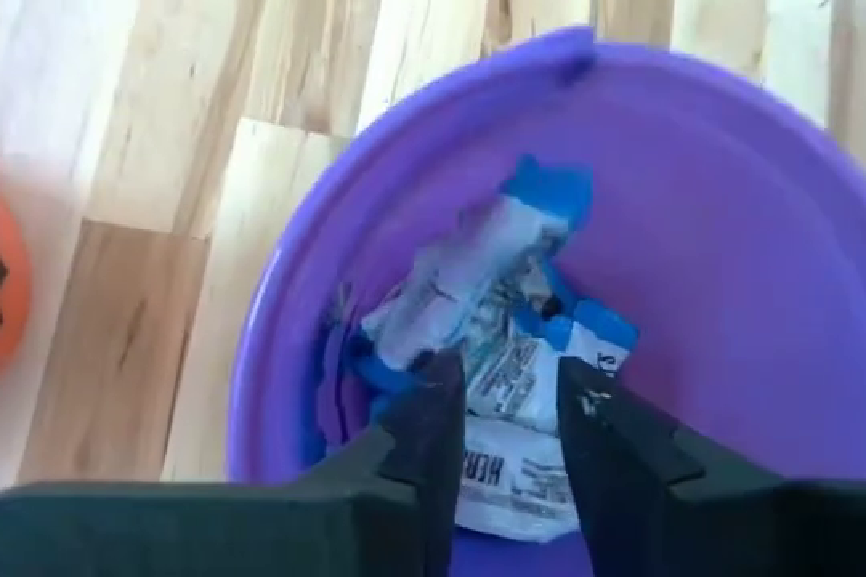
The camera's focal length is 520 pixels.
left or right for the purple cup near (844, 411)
right
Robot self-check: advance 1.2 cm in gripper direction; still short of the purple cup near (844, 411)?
yes
